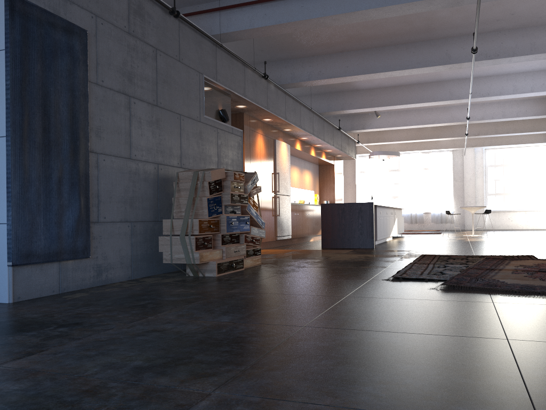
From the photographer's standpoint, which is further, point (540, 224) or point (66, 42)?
point (540, 224)

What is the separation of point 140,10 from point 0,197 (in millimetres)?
2807

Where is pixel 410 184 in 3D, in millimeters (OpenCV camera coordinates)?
(5701, -1475, 22976)

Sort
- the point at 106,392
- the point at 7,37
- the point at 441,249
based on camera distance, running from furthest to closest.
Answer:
the point at 441,249 → the point at 7,37 → the point at 106,392

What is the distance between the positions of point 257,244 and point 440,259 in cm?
264

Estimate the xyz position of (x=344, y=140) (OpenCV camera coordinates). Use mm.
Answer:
(1650, -2387, 15115)

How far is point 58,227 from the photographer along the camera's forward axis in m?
4.21

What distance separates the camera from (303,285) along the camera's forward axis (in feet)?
14.8

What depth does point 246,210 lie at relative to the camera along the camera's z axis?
6.32m

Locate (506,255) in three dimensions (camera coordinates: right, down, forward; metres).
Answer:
(3.34, 0.63, 7.38)

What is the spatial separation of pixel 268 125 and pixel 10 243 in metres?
7.12

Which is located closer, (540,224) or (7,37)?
(7,37)

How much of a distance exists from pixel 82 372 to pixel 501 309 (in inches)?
103

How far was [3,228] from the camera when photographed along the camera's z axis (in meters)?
3.81

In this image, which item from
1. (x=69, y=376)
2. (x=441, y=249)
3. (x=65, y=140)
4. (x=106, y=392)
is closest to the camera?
(x=106, y=392)

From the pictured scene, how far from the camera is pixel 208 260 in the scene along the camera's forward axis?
534cm

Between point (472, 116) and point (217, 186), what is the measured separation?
10808mm

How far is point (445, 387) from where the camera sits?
5.77ft

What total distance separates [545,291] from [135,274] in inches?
160

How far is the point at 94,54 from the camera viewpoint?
4728mm

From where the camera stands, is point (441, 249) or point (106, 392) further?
point (441, 249)

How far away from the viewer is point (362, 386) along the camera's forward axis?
1790mm

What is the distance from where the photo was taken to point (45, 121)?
411cm
